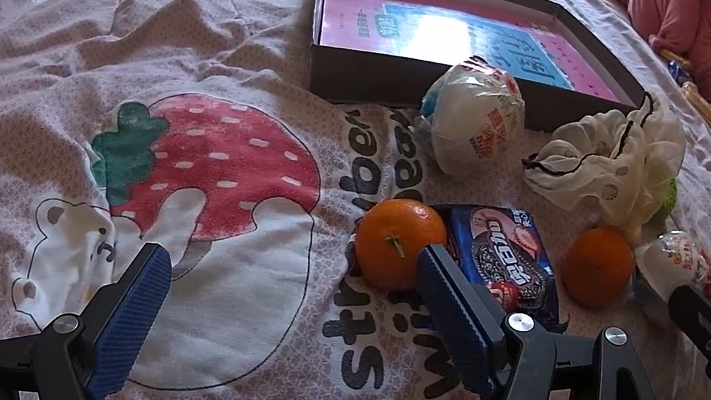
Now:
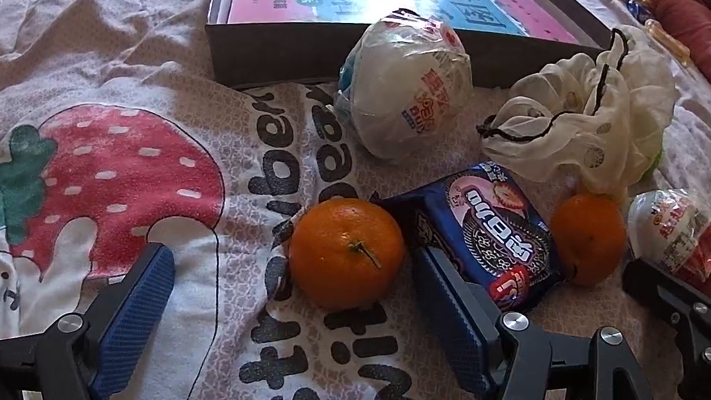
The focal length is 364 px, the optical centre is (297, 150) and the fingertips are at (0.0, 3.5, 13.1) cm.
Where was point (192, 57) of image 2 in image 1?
[288, 69]
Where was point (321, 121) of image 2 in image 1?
[400, 139]
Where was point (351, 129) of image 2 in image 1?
[427, 148]
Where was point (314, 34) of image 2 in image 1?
[398, 66]
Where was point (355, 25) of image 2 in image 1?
[433, 63]
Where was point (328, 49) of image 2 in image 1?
[406, 80]
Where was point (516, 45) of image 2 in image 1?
[562, 96]
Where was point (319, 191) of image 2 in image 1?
[393, 194]
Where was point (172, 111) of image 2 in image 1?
[277, 112]
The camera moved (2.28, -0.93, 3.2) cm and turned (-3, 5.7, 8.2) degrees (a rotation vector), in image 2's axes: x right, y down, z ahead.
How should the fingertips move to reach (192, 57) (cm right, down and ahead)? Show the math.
Same point in image 1: (288, 69)
Lens distortion: too large to triangulate
Estimated depth ≈ 19.7 cm
Right of the camera ≈ -6.0 cm
Down from the camera ≈ -5.3 cm
Offset = (right, down, depth) - fingertips = (-6.0, -5.3, 19.7) - (0.0, 3.5, 13.1) = (-6.0, -8.8, 6.6) cm
Between the fingers? no
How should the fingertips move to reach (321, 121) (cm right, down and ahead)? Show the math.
Same point in image 1: (400, 139)
Lens distortion: too large to triangulate
Estimated depth ≈ 15.4 cm
Right of the camera = (x - centre x) · depth / focal length = (321 - 297) · 15.4 / 364 = 1.0 cm
Down from the camera = (y - centre y) · depth / focal length = (121 - 150) · 15.4 / 364 = -1.2 cm
Offset = (right, down, depth) - fingertips = (1.0, -1.2, 15.4) - (0.0, 3.5, 13.1) = (1.0, -4.7, 2.3) cm
Between the fingers? no
